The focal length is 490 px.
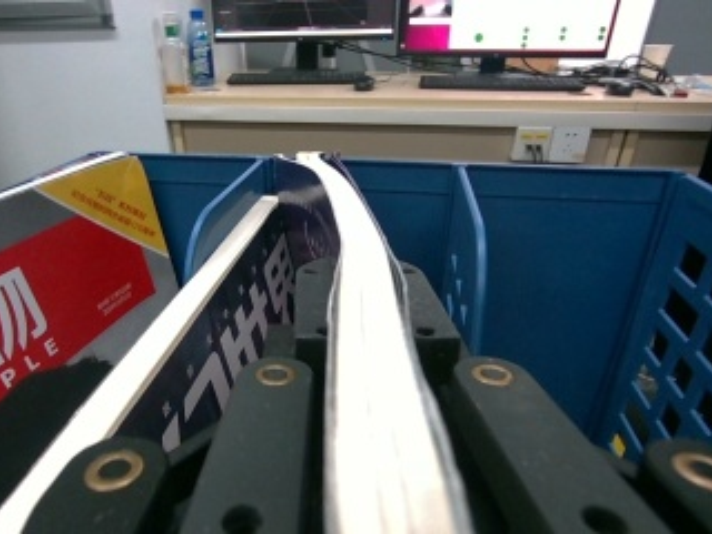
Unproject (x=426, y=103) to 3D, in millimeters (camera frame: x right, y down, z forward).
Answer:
(172, -410, 1228)

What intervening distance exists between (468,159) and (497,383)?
1.275 meters

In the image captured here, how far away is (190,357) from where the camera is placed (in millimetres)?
117

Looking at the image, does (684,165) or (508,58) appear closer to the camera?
(684,165)

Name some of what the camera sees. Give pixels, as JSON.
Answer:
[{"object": "thin magazine", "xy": [359, 334]}]

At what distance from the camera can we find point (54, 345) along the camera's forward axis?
0.562ft

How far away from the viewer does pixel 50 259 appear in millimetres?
171

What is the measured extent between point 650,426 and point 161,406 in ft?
0.627

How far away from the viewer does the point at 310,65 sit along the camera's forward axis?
1650mm

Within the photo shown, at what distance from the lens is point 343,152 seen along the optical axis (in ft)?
4.268

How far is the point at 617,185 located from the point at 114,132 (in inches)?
55.19

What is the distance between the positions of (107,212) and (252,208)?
6.5cm

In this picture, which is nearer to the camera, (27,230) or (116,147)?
(27,230)

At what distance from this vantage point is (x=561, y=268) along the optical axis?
0.216 meters

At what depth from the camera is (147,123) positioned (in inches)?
50.81

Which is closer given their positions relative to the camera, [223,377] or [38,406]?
[223,377]

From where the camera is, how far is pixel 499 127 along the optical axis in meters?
1.236

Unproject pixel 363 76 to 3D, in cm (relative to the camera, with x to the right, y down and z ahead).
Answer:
(1.9, -54.8, 139.6)
